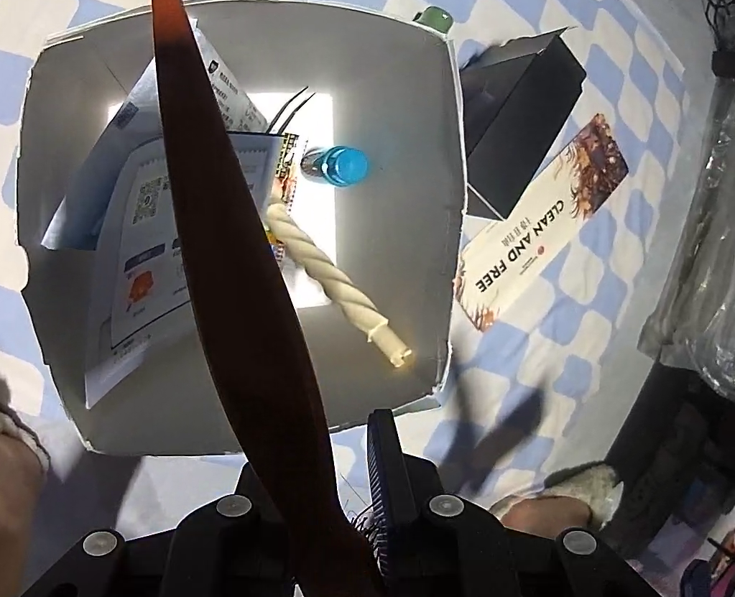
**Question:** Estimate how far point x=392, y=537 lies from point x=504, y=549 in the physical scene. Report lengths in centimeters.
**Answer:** Best guess: 2.1 cm.

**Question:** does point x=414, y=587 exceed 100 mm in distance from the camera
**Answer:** nope

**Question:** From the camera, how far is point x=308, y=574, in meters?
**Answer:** 0.074 m, roughly.

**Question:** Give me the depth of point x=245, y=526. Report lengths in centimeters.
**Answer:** 7.3 cm or so.

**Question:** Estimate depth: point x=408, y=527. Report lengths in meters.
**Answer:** Roughly 0.077 m from the viewpoint.

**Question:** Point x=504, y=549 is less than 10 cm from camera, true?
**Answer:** yep

